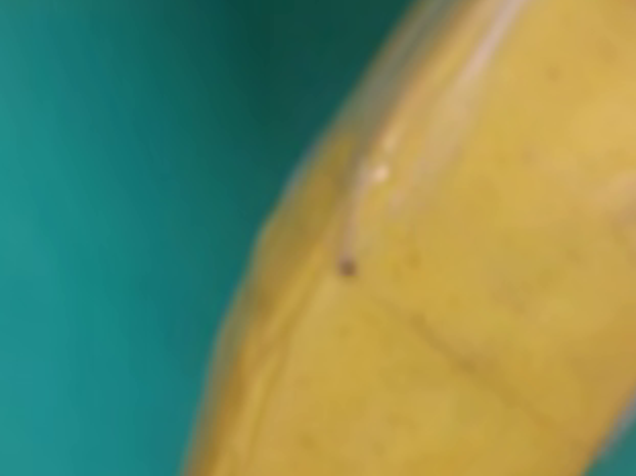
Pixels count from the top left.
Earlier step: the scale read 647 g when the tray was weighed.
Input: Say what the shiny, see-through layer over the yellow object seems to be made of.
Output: Clear plastic
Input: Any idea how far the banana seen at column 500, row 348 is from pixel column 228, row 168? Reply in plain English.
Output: Pixel column 228, row 168 lies at a distance from the banana seen at column 500, row 348 of about 16.3 cm.
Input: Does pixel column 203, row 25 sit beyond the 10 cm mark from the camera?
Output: Yes.
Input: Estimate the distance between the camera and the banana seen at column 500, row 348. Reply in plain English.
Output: The estimated depth of the banana seen at column 500, row 348 from the camera is 9.7 cm.
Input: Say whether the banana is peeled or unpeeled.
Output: Unpeeled
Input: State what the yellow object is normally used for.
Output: Eating, if it's a real banana
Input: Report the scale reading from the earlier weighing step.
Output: The scale read 647 g.
